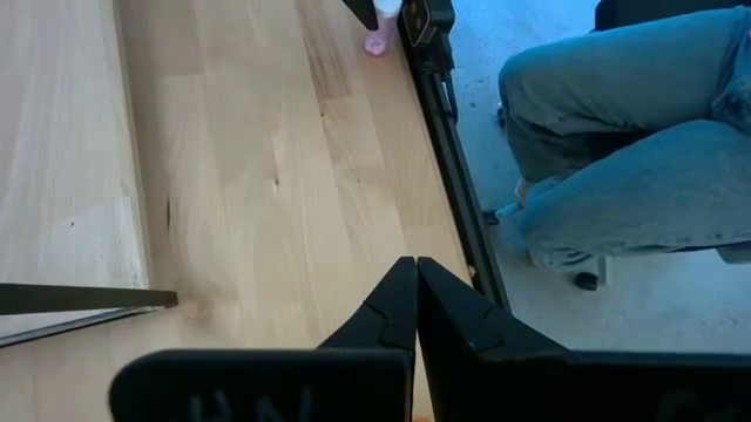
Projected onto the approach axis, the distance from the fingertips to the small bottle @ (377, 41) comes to 11.8 inches.
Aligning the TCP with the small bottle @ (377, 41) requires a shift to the left.
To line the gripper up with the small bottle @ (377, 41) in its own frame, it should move 0.5 inches to the left and 3.5 inches up.
